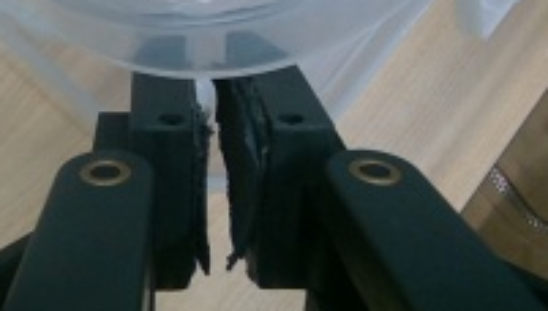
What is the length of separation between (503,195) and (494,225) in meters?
0.017

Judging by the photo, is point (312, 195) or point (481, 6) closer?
point (312, 195)

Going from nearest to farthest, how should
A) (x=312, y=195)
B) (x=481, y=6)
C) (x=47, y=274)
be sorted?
(x=47, y=274), (x=312, y=195), (x=481, y=6)

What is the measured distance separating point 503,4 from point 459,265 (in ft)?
0.661

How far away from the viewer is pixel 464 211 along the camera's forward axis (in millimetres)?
336

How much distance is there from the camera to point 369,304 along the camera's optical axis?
0.068 meters

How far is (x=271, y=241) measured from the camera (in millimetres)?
89

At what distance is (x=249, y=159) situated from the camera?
91 millimetres

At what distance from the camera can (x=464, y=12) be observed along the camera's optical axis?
235mm

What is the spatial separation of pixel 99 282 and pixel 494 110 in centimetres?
27.6

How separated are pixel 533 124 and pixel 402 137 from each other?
97mm

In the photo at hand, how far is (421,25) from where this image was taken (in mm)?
298

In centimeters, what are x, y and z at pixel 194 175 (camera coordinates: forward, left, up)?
(9.0, 1.2, -0.3)

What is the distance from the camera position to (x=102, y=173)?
0.253 feet

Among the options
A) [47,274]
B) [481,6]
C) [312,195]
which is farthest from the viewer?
[481,6]

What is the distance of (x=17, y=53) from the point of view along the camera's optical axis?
24.0 centimetres

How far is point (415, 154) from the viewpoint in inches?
11.43

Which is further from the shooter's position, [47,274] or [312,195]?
[312,195]

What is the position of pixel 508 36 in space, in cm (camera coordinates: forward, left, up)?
(31.0, -11.2, 5.9)

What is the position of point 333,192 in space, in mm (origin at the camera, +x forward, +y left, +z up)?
(76, -7, -4)

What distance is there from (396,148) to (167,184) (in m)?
0.213
